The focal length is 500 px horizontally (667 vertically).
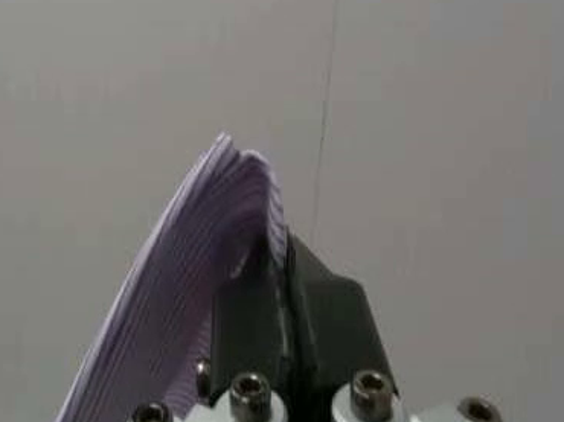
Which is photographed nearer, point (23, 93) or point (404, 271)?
point (404, 271)

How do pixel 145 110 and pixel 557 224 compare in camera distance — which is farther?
pixel 145 110

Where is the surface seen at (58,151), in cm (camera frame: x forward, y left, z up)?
(86.4, 40.3, 8.1)

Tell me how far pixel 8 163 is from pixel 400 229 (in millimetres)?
749

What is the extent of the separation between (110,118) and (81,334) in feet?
0.91

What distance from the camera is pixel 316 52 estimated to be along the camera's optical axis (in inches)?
26.54

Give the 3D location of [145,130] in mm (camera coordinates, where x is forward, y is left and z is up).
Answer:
(785, 219, 96)

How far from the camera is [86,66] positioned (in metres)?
0.85

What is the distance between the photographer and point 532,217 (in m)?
0.54

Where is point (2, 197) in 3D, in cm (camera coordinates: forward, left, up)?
(92.4, 55.0, 2.2)

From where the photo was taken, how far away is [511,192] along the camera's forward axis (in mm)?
550

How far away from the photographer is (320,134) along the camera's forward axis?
2.165ft

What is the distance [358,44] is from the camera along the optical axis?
0.65 metres

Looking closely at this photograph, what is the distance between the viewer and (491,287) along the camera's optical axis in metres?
0.54

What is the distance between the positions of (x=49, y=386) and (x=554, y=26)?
0.83 metres

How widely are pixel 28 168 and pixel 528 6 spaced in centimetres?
81.3

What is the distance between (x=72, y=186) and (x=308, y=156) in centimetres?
43.9

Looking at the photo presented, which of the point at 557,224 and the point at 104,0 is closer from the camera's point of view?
the point at 557,224

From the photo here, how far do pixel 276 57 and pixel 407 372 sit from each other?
0.36 m

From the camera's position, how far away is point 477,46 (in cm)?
58.9

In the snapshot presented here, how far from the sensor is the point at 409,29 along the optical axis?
624 millimetres
